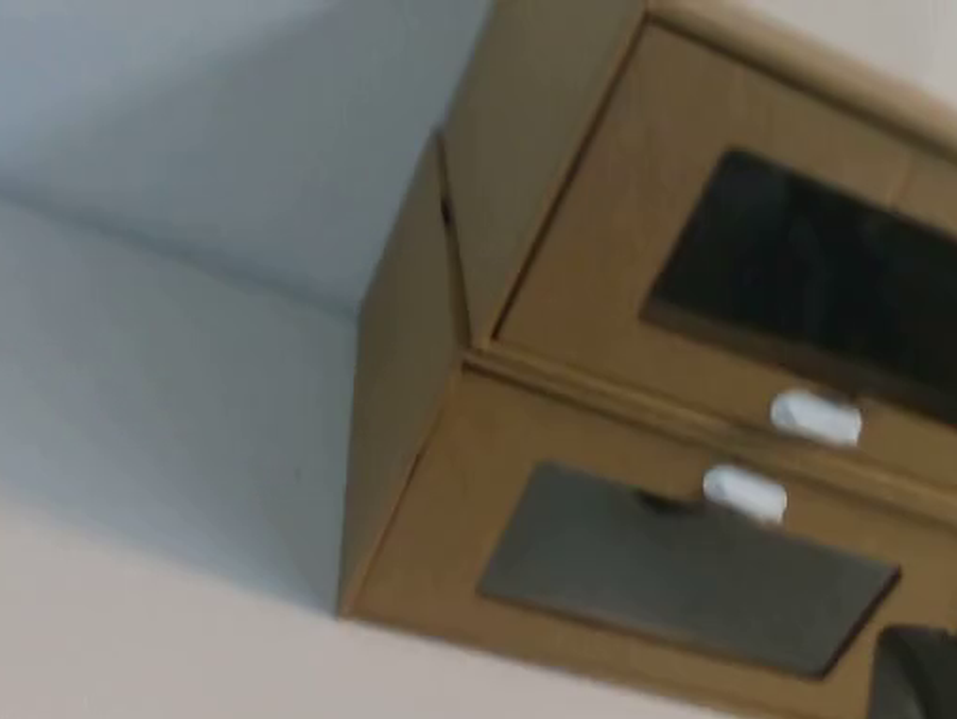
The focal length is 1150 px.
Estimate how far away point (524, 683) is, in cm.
49.6
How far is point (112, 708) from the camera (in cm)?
39.8
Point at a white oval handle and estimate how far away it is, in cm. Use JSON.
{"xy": [802, 415], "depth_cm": 46.3}
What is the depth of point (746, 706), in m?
0.55
